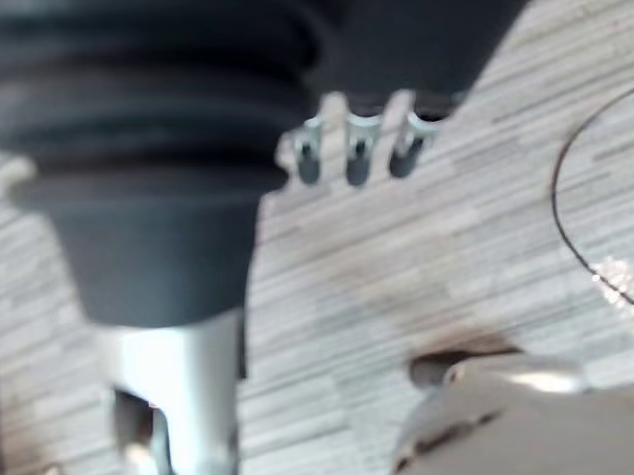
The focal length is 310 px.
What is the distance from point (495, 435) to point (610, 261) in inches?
19.78

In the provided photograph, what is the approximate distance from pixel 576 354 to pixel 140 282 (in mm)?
631

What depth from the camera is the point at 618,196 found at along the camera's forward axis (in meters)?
0.53

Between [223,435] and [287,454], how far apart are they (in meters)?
0.55

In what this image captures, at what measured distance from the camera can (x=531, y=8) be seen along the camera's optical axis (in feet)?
2.16

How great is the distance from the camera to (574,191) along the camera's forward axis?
54.8cm

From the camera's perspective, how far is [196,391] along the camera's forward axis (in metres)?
0.10

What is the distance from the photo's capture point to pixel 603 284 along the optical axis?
507 millimetres

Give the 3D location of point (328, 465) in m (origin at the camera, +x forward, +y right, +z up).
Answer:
(0.529, 0.021, -0.396)

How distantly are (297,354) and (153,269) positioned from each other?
0.55 metres

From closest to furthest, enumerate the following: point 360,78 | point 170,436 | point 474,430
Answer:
1. point 360,78
2. point 170,436
3. point 474,430

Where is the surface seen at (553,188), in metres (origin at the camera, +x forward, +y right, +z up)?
(0.558, 0.406, 0.085)

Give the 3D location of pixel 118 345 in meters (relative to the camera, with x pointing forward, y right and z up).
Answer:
(0.087, -0.057, -0.031)

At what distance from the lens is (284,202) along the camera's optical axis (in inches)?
26.55

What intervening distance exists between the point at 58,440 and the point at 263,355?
1.855 feet

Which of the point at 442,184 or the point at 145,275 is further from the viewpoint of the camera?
the point at 442,184

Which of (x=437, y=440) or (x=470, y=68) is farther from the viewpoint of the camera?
(x=437, y=440)

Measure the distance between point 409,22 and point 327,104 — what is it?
708mm

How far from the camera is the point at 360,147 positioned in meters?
0.17

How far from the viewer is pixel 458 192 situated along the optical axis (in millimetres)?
592

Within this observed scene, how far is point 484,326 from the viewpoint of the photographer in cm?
52.6

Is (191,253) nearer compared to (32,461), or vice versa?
(191,253)

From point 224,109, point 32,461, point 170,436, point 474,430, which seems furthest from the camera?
point 32,461
